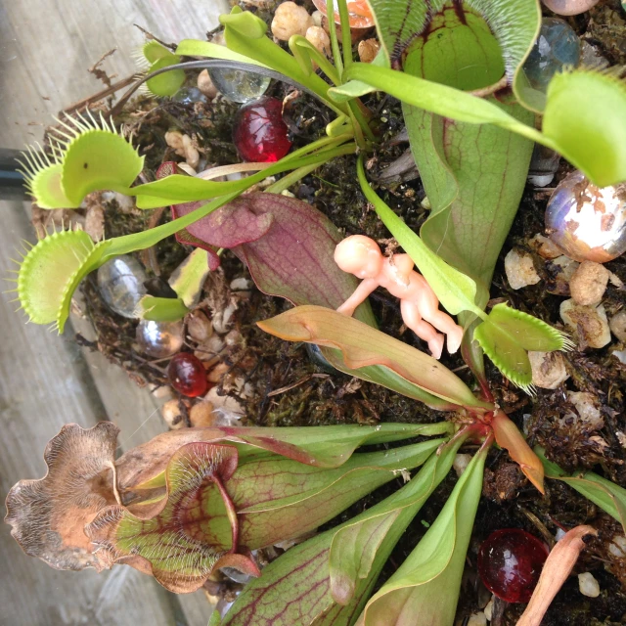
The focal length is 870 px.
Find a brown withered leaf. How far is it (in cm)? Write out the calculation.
Position in the image: (66, 498)
Opposite edges: (42, 558), (101, 422)
Apparent span = √((101 - 42)² + (558 - 422)²) = 148 px
Actual span ≈ 2.7 cm
Depth = focal length × actual span / apparent span = 870 × 2.7 / 148 = 15.9 cm
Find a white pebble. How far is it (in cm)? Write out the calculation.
Position in the image: (587, 323)
Opposite edges: (561, 302), (609, 341)
Apparent span = √((609 - 561)² + (341 - 302)²) = 62 px
Actual span ≈ 1.1 cm
Depth = focal length × actual span / apparent span = 870 × 1.1 / 62 = 15.4 cm
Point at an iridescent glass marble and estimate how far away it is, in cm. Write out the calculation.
Position in the image: (587, 219)
Opposite edges: (560, 182), (615, 256)
Apparent span = √((615 - 560)² + (256 - 182)²) = 92 px
Actual span ≈ 1.5 cm
Depth = focal length × actual span / apparent span = 870 × 1.5 / 92 = 14.2 cm
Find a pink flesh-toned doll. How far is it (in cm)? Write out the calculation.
Position in the image: (398, 287)
Opposite edges: (340, 242), (460, 344)
Apparent span = √((460 - 340)² + (344 - 242)²) = 157 px
Actual span ≈ 2.9 cm
Depth = focal length × actual span / apparent span = 870 × 2.9 / 157 = 16.1 cm
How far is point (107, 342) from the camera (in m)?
0.20
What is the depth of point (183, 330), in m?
0.20
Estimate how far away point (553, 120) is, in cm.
10.8
